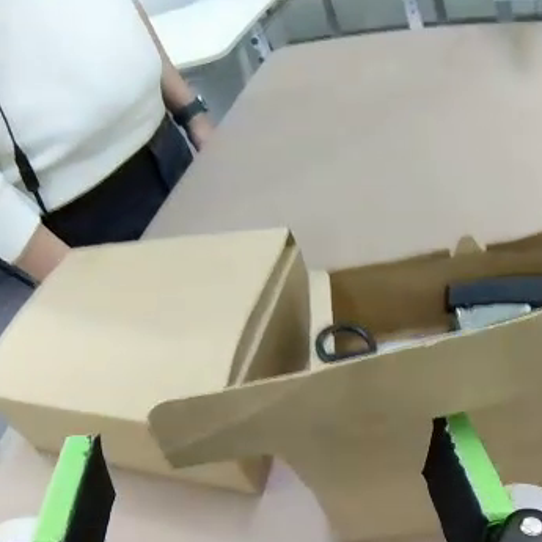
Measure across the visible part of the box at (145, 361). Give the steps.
Actual size: about 19.4 cm
Endpoints: (124, 466), (171, 239)
Size in pixels = sqrt((171 - 124)^2 + (466 - 239)^2) = 232 px
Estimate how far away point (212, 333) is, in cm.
39.4
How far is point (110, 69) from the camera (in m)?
0.732
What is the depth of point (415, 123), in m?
0.697
